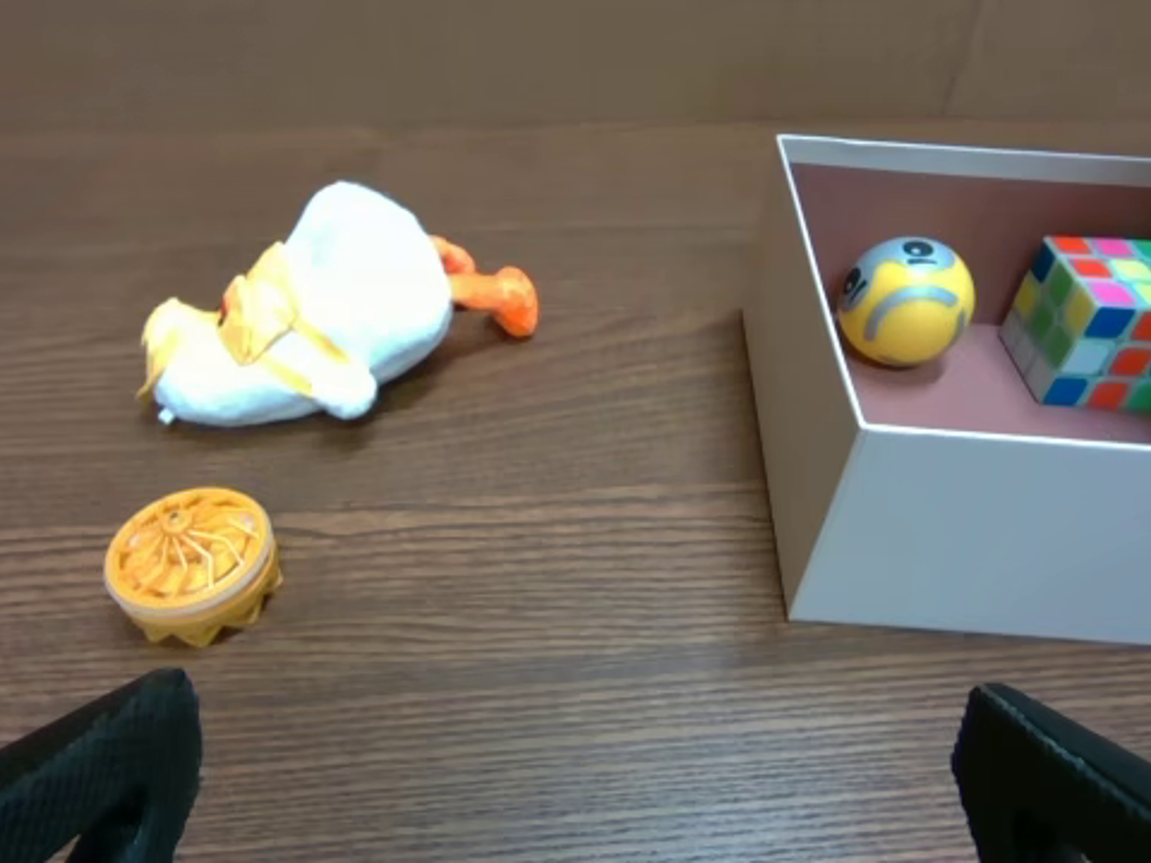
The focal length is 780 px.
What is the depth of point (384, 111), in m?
0.558
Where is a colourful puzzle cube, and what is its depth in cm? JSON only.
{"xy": [1116, 320], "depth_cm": 32.3}
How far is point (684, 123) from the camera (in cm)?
58.4
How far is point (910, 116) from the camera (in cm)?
60.7
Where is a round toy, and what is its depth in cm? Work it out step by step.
Pixel: (907, 288)
Edges: (858, 349), (953, 254)
Span in the image = sqrt((953 - 858)^2 + (349 - 254)^2) = 134 px
Real span ≈ 5.6 cm
Depth = focal length * real span / span in the image = 780 * 5.6 / 134 = 32.6 cm
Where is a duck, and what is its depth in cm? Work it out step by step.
Pixel: (327, 322)
Edges: (288, 239), (368, 408)
Span in the image = sqrt((368 - 288)^2 + (408 - 239)^2) = 187 px
Real span ≈ 7.5 cm
Depth = focal length * real span / span in the image = 780 * 7.5 / 187 = 31.3 cm
